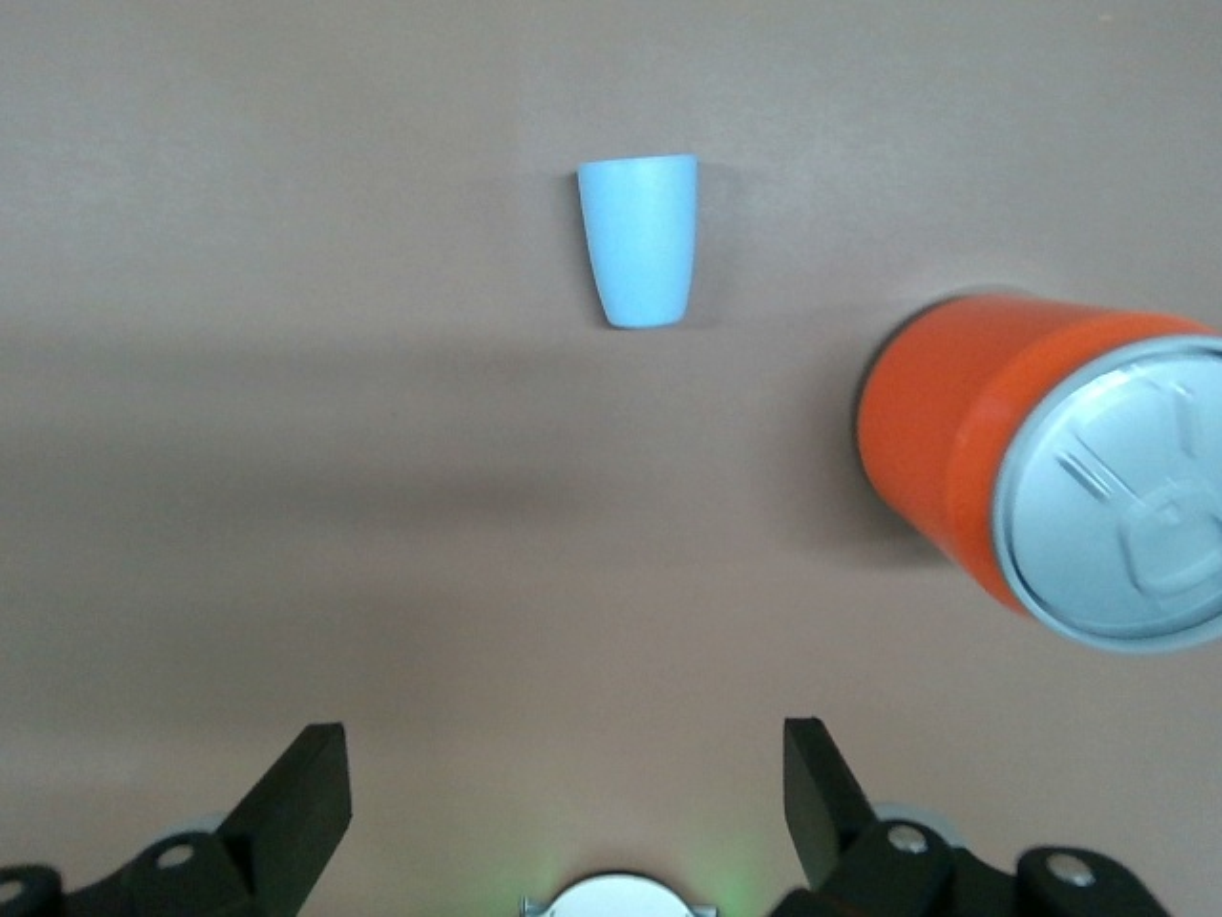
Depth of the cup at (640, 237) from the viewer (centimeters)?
46 centimeters
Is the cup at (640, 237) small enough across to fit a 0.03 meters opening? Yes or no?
no
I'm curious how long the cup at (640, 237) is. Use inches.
4 inches
